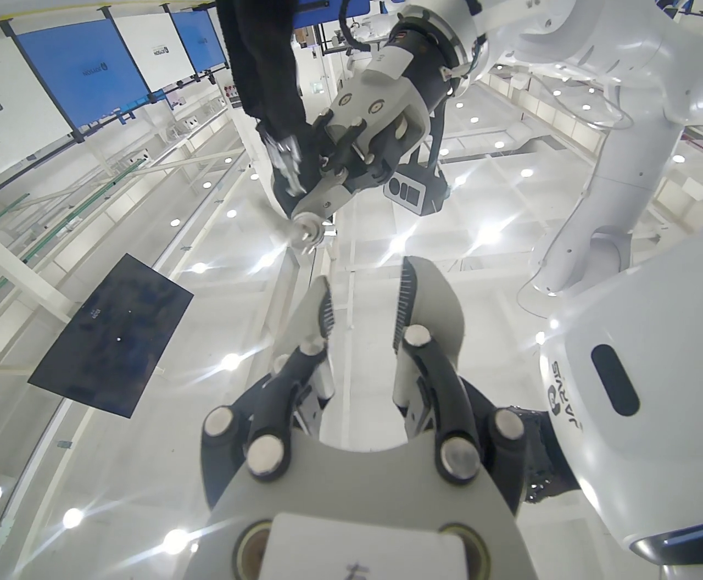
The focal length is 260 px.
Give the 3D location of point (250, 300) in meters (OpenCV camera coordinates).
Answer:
(-1.615, 0.372, 4.161)

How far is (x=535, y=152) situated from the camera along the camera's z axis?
470.8 cm

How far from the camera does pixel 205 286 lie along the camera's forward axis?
14.017ft

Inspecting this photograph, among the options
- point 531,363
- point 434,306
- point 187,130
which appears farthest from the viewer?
point 187,130

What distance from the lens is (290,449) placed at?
0.216 feet

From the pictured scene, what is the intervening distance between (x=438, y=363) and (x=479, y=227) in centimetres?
461.3

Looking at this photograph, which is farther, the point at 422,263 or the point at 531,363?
the point at 531,363

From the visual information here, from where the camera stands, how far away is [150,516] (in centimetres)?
247.3

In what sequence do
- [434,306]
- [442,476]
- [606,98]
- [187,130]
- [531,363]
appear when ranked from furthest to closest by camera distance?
1. [187,130]
2. [531,363]
3. [606,98]
4. [434,306]
5. [442,476]

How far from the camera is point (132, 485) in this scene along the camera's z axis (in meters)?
2.611

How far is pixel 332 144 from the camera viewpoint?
18.0cm

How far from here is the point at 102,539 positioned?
2.336m

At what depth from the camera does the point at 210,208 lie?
195.25 inches

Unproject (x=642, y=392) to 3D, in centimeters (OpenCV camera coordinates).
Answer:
(24.5, 9.9, 20.7)

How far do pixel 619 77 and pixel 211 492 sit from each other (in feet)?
1.558

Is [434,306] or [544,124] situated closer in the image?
[434,306]

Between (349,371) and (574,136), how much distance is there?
5465mm

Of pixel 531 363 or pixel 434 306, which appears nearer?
pixel 434 306

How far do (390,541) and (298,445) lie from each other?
0.098 feet

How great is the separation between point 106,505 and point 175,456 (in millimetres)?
865

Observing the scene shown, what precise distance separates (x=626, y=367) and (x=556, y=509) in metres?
3.138

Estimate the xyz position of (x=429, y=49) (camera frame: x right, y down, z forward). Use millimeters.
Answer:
(51, -154, 173)

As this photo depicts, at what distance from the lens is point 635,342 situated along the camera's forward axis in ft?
0.730
